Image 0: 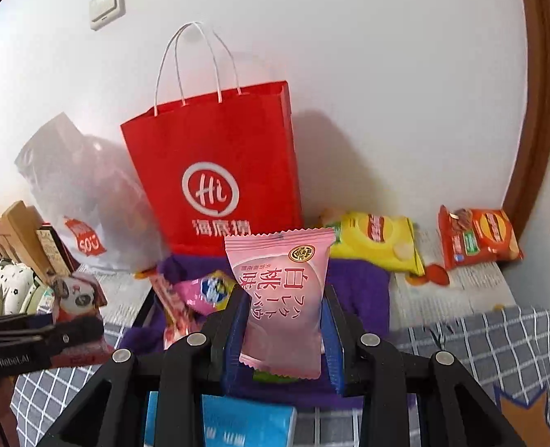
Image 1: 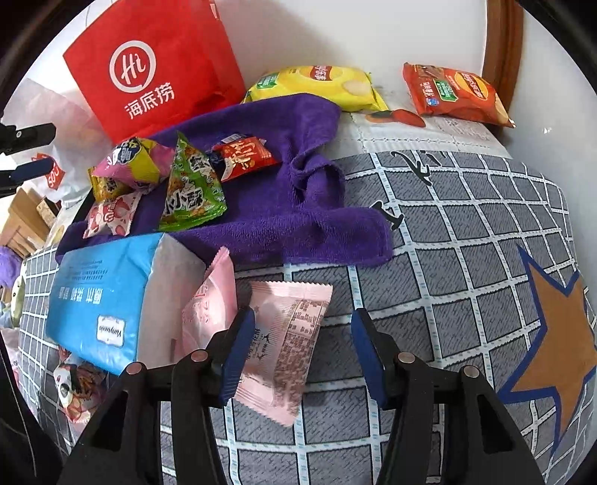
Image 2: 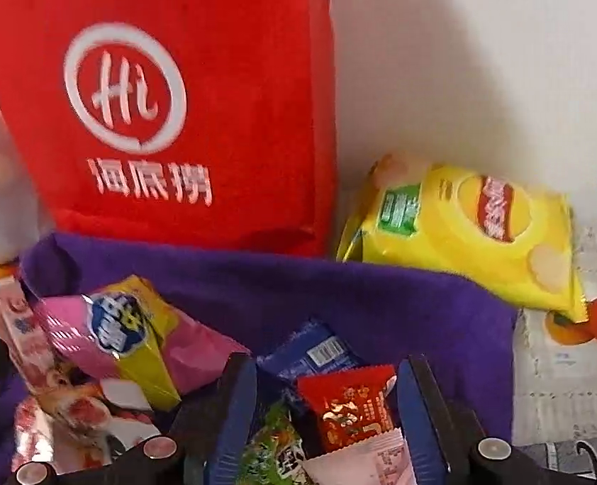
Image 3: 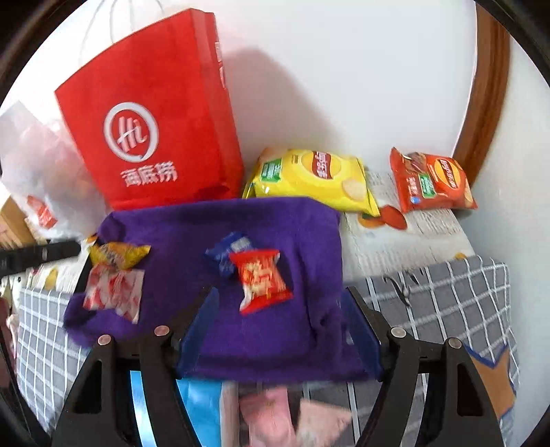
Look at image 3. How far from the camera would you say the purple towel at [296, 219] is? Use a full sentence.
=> In camera coordinates, the purple towel at [296, 219] has a depth of 260 mm.
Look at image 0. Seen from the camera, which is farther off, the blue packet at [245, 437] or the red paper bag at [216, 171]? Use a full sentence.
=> Ranking the blue packet at [245, 437] and the red paper bag at [216, 171] by depth, the farther comes out as the red paper bag.
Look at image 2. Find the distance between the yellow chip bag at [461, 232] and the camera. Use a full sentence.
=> The yellow chip bag at [461, 232] appears at a camera distance of 289 mm.
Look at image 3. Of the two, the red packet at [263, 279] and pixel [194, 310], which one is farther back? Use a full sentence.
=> For the red packet at [263, 279] versus pixel [194, 310], the deeper object is the red packet at [263, 279].
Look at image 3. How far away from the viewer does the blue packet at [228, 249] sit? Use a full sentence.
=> Measured from the camera, the blue packet at [228, 249] is 239 mm away.
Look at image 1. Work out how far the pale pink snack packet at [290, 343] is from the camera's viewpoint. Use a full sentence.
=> From the lens, the pale pink snack packet at [290, 343] is about 110 mm away.
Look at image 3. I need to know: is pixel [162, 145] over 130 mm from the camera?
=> yep
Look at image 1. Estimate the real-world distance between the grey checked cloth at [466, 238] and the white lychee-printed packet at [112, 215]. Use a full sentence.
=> In the real scene, the grey checked cloth at [466, 238] and the white lychee-printed packet at [112, 215] are separated by 339 mm, point to point.
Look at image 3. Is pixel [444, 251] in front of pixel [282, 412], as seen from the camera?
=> nope
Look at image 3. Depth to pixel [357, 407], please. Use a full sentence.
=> In camera coordinates, pixel [357, 407] has a depth of 139 mm.
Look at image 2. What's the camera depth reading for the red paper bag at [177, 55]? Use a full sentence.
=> The red paper bag at [177, 55] sits 200 mm from the camera.
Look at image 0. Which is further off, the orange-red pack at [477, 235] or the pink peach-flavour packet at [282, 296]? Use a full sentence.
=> Looking at the orange-red pack at [477, 235] and the pink peach-flavour packet at [282, 296], the one further back is the orange-red pack.
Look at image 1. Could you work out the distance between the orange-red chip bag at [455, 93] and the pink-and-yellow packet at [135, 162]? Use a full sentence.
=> The segment joining the orange-red chip bag at [455, 93] and the pink-and-yellow packet at [135, 162] has a length of 427 mm.
